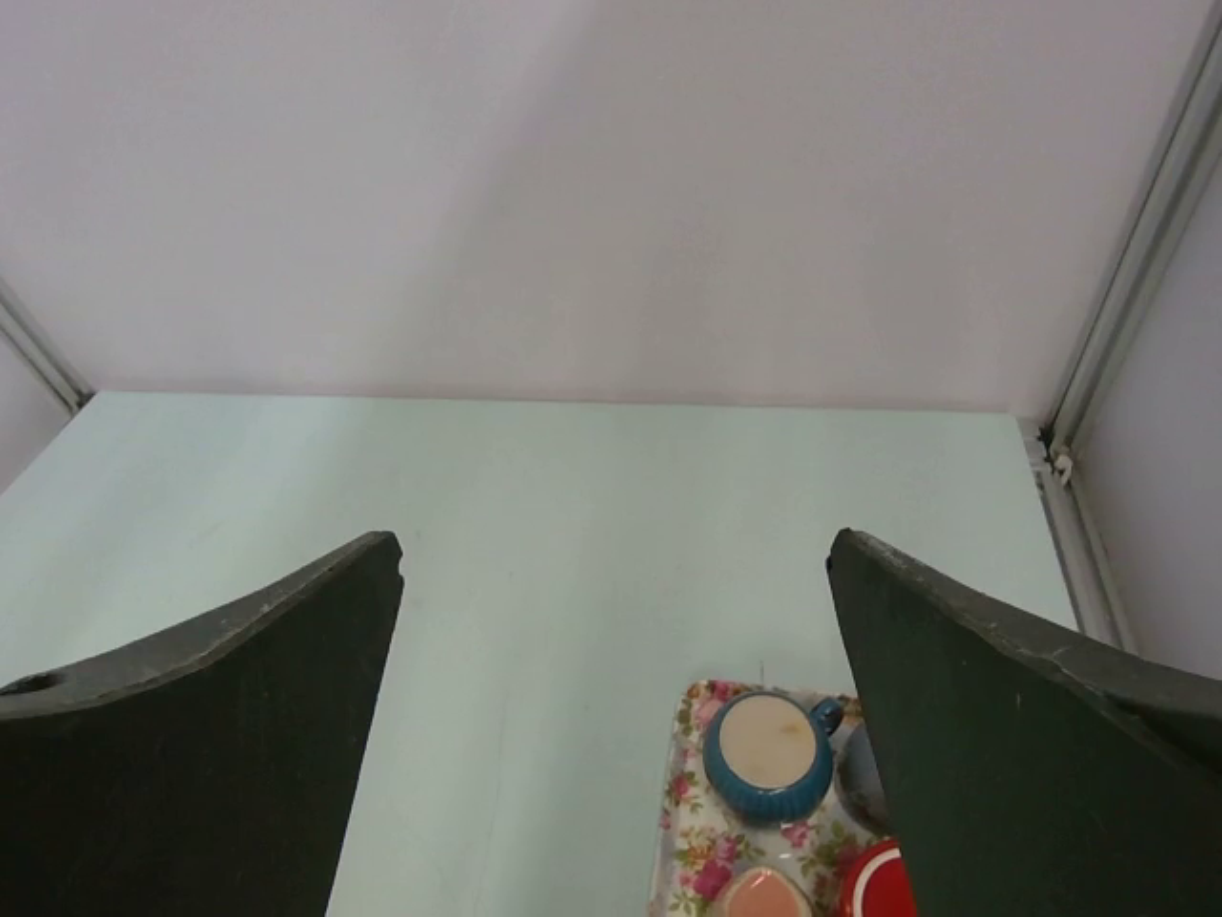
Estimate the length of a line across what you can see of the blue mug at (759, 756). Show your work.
Actual size ≈ 8.4 cm
Endpoints: (703, 750), (834, 764)
Size in the image = √((834 - 703)² + (764 - 750)²) = 132 px
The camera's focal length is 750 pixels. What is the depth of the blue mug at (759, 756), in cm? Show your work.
Distance from the camera = focal length × actual size / size in the image = 750 × 8.4 / 132 = 47.7 cm
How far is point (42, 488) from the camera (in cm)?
83.7
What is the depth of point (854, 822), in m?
0.499
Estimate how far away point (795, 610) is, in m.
0.618
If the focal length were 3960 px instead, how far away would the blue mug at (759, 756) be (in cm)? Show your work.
Distance from the camera = focal length × actual size / size in the image = 3960 × 8.4 / 132 = 252.0 cm
